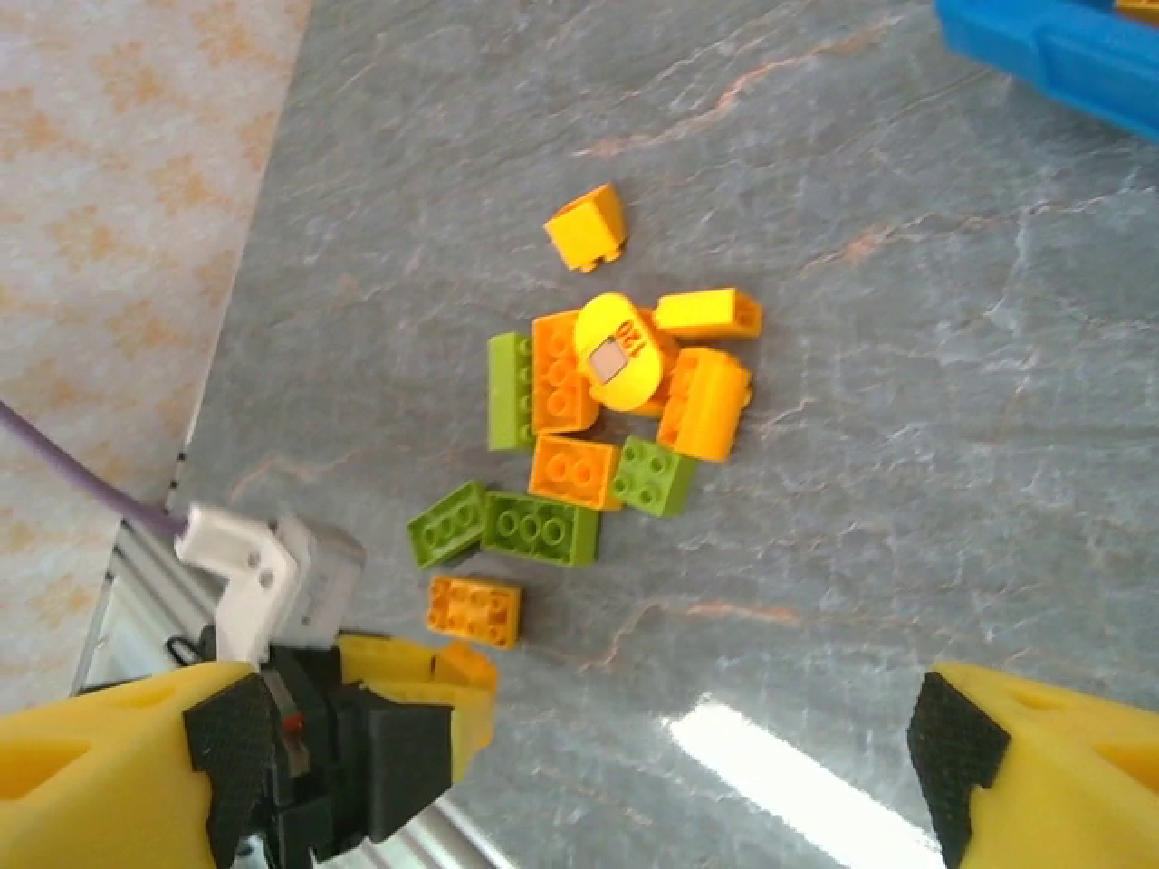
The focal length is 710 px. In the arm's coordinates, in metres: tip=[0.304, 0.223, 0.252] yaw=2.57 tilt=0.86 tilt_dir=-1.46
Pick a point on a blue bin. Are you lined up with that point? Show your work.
Blue bin: pixel (1067, 57)
Where the gripper would land if lowered vertically: (940, 600)
Gap right in the image ~ 0.064 m
Gap up in the image ~ 0.179 m
Image right, in the arm's axes = (cos(yaw), sin(yaw)) = (cos(2.57), sin(2.57)) = (-0.841, 0.541)
Image up, in the arm's axes = (-sin(yaw), cos(yaw)) = (-0.541, -0.841)
Move = gap right * image right + gap up * image up = 0.064 * (-0.841, 0.541) + 0.179 * (-0.541, -0.841) = (-0.151, -0.116) m
Target = tip + move = (0.304, 0.223) + (-0.151, -0.116) = (0.153, 0.107) m
Length of the move = sqrt((-0.151)**2 + (-0.116)**2) = 0.190 m
Lined up (within 0.02 m)? 0.190 >= 0.02, so no
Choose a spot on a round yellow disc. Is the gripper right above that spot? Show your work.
Round yellow disc: pixel (616, 355)
Where the gripper would land if lowered vertically: (940, 600)
Gap right in the image ~ -0.128 m
Gap up in the image ~ 0.115 m
Image right, in the arm's axes = (cos(yaw), sin(yaw)) = (cos(2.57), sin(2.57)) = (-0.841, 0.541)
Image up, in the arm's axes = (-sin(yaw), cos(yaw)) = (-0.541, -0.841)
Move = gap right * image right + gap up * image up = -0.128 * (-0.841, 0.541) + 0.115 * (-0.541, -0.841) = (0.045, -0.166) m
Target = tip + move = (0.304, 0.223) + (0.045, -0.166) = (0.349, 0.057) m
Length of the move = sqrt(0.045**2 + (-0.166)**2) = 0.172 m
Lined up (within 0.02 m)? 0.172 >= 0.02, so no
